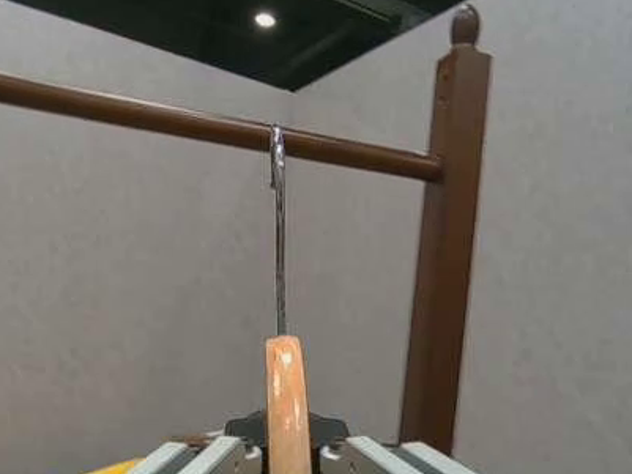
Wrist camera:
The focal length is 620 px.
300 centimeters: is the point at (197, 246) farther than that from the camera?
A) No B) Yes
A
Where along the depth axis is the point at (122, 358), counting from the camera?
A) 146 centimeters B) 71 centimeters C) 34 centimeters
A
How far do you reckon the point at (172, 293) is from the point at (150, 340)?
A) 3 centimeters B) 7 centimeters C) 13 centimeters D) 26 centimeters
C
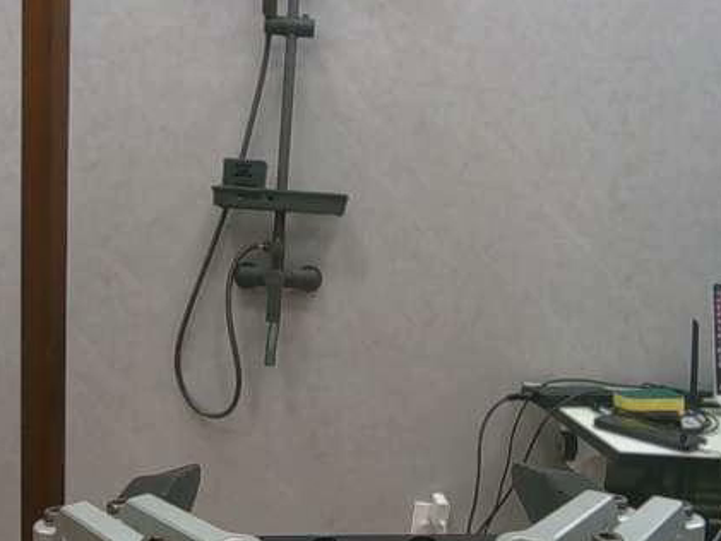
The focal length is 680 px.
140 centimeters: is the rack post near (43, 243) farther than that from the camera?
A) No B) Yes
A
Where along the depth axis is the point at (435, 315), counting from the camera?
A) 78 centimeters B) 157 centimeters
B
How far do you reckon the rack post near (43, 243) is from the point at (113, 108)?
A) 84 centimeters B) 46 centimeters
A
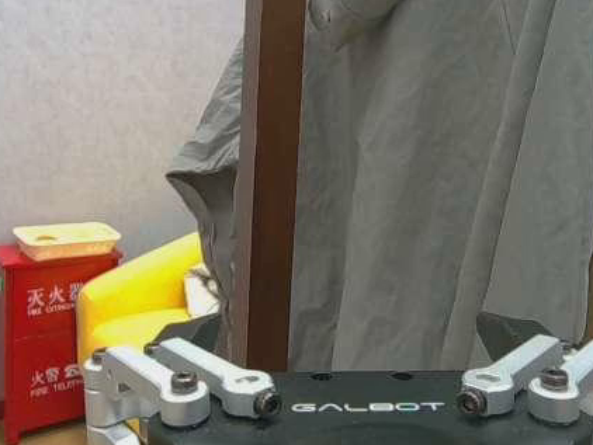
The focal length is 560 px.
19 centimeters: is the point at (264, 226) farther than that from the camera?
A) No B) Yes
B
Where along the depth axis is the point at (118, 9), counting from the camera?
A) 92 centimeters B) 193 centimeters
B
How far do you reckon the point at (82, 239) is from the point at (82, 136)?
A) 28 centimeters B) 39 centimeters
B
